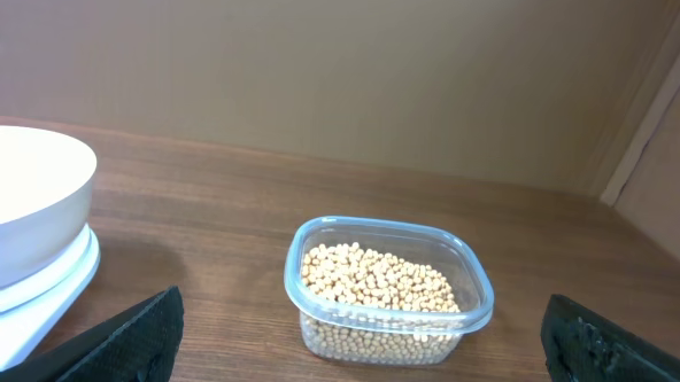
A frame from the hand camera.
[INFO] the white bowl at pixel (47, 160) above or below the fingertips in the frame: above
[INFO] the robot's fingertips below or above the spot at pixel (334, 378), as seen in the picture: above
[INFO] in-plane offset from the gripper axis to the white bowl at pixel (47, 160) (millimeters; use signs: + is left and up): (278, -51)
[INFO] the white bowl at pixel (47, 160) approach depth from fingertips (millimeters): 225
